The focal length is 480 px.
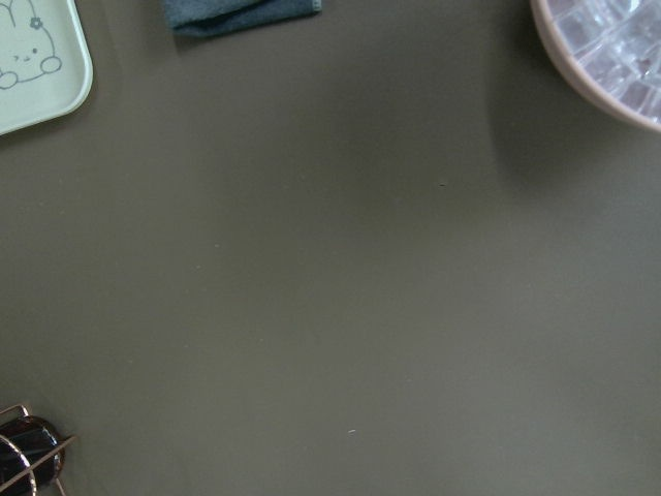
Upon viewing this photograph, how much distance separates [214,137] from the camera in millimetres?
361

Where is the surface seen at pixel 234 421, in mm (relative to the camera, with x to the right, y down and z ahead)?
(-80, 143, 392)

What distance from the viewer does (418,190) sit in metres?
0.34

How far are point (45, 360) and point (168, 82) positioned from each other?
0.849 feet

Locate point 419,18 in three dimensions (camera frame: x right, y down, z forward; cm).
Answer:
(6.0, -15.7, 32.8)

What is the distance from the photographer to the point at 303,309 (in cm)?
37.0

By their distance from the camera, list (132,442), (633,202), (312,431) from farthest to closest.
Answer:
(132,442) → (312,431) → (633,202)

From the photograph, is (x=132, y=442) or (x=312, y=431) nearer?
(x=312, y=431)

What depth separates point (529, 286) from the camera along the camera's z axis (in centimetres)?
34.4

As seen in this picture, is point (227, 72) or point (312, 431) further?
point (312, 431)

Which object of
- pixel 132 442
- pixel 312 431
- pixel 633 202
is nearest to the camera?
pixel 633 202

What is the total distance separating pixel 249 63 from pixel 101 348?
262mm

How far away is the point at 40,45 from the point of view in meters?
0.37

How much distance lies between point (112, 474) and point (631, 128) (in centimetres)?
49.2

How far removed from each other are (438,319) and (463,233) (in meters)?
0.07

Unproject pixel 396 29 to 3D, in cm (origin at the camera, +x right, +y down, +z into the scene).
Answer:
(4.5, -15.1, 33.1)

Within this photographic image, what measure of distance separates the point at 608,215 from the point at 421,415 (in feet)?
0.65

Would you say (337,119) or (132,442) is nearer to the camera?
(337,119)

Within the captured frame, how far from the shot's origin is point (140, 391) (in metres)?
0.40

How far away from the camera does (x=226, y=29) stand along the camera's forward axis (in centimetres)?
34.3

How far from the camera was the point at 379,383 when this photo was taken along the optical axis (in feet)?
1.21

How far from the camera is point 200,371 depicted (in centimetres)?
39.0

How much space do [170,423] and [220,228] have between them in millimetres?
172
